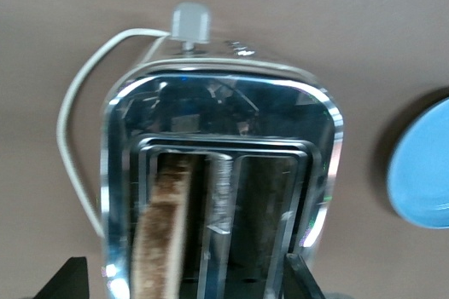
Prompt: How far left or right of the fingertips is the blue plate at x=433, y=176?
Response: Roughly 12.2 in to the right.

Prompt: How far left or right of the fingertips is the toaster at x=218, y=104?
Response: Roughly 0.6 in to the right.

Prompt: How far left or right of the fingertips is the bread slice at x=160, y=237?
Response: Roughly 0.7 in to the left.

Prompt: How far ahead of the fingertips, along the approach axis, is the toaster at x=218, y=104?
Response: Still 1.3 in.

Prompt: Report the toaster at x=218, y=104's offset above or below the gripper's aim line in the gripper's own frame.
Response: Approximately 3.1 in up.

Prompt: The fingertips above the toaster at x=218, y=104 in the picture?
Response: No.

